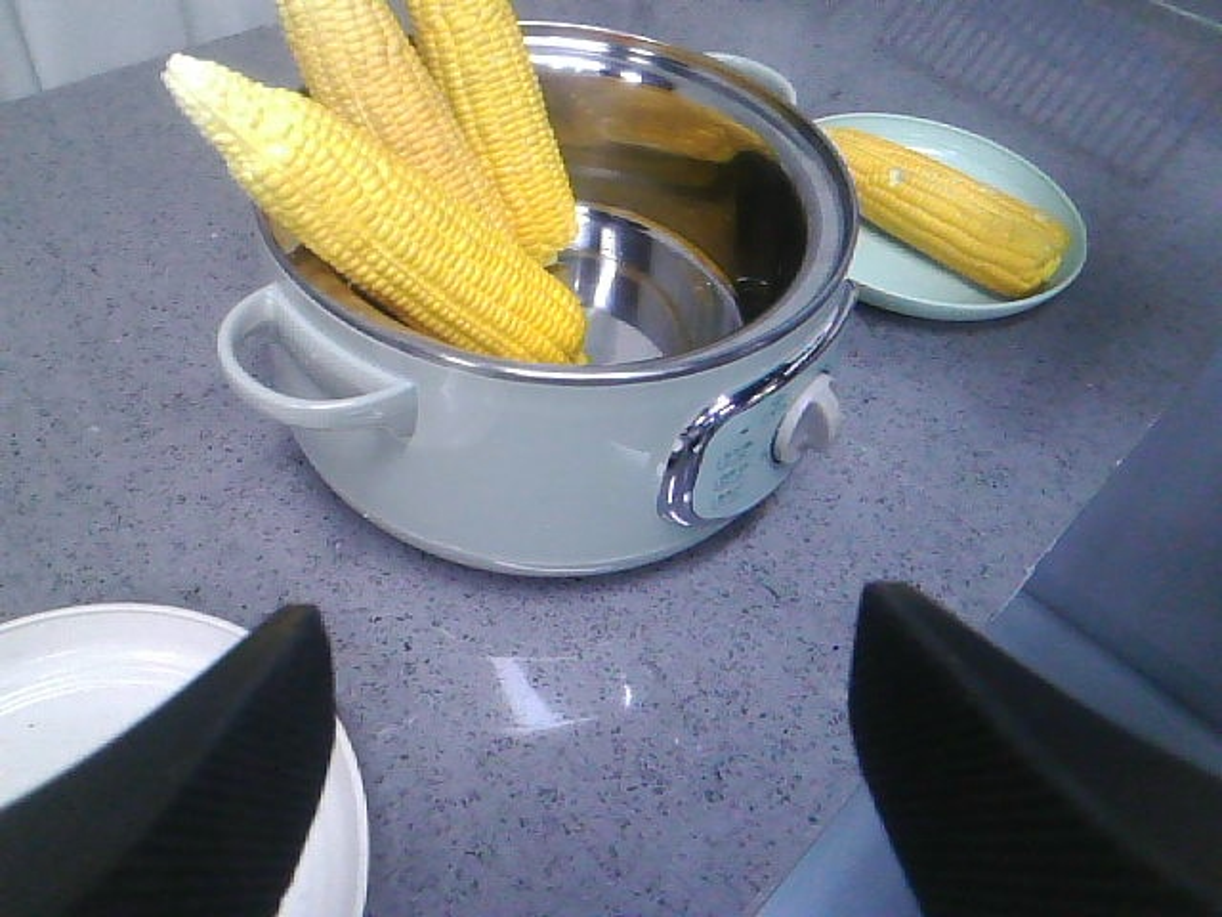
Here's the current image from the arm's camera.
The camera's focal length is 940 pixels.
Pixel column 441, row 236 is 0.141 m above the counter.
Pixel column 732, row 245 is 0.080 m above the counter.
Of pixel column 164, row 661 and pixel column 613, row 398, pixel column 164, row 661 is lower.
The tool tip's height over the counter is 0.243 m.
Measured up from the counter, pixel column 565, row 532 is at 0.059 m.
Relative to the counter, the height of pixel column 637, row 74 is 0.130 m.
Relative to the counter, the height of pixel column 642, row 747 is 0.000 m.
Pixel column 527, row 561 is 0.040 m above the counter.
